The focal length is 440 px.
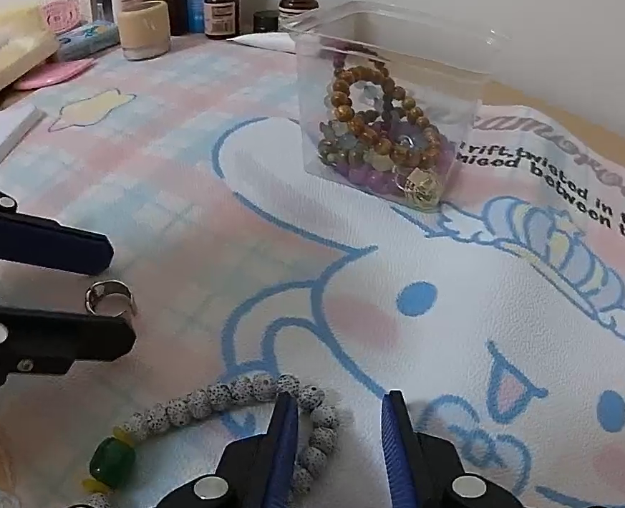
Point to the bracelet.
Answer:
(226,405)

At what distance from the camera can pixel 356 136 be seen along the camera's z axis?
19.8 cm

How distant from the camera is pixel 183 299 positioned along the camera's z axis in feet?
0.523

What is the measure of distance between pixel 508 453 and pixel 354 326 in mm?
69

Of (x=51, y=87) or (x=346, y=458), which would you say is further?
(x=51, y=87)

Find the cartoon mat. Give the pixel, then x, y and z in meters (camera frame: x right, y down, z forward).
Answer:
[520,304], at (0.081, 0.019, 0.158)

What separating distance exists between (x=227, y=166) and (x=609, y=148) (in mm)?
293

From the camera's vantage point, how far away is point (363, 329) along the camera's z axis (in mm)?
153

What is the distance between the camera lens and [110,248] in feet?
0.531

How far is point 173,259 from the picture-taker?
17.3 centimetres

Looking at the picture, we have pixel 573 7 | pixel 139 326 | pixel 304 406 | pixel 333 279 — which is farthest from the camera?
pixel 573 7

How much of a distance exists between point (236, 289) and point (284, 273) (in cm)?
2.0

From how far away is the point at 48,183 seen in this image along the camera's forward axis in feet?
0.699

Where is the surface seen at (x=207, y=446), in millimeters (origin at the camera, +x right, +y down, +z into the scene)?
(-32, 56, 119)

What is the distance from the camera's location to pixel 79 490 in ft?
0.341

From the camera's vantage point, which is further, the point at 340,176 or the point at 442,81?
the point at 340,176

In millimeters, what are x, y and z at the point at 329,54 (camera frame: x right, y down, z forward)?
(6, -85, 174)

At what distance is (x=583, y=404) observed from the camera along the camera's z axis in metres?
0.131

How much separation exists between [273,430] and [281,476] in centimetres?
1.4
